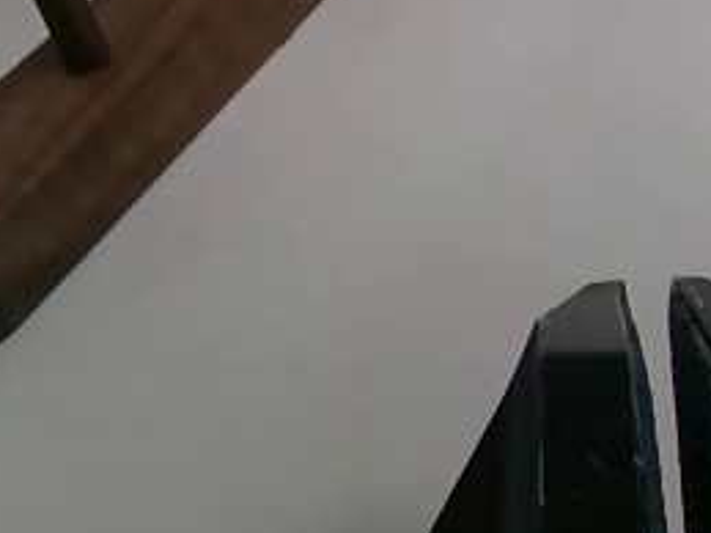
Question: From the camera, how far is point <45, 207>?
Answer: 0.181 m.

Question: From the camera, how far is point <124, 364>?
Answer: 0.172 m.

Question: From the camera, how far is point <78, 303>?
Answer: 0.182 m.

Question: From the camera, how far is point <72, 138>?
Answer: 0.184 m.

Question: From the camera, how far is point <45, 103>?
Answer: 0.190 m.

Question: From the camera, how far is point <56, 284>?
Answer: 0.185 m.

